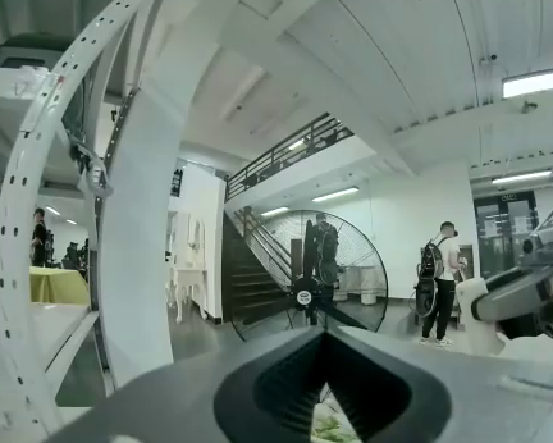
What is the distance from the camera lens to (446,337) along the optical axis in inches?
63.95

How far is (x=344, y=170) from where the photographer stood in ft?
9.713

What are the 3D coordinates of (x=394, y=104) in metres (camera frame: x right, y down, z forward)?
(1.221, -1.323, 1.676)

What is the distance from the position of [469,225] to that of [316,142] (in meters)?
3.153

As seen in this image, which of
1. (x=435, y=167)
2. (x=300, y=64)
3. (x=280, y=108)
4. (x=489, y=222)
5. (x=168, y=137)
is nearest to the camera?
(x=168, y=137)

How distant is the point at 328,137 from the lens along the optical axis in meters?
3.528

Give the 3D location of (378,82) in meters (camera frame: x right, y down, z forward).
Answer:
(0.903, -1.375, 1.472)

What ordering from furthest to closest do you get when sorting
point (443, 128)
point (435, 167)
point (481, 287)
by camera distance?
point (435, 167) > point (443, 128) > point (481, 287)

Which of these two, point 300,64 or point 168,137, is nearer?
point 168,137

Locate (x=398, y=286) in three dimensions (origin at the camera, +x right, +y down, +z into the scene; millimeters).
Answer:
(2155, 1177, 2891)

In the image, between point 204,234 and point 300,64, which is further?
point 204,234

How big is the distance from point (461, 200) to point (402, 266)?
1569mm

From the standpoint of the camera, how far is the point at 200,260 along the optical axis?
297.1cm

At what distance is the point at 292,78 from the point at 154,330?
69.81 inches

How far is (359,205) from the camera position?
3.743 metres

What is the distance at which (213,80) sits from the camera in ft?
15.304

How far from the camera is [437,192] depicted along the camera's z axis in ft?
8.429

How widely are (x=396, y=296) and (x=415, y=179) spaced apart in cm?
221.2

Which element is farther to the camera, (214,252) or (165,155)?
(214,252)

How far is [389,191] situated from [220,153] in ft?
17.925

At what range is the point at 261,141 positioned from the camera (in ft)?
21.228

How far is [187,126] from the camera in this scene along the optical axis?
5635 millimetres

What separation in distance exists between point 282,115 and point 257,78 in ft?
4.618
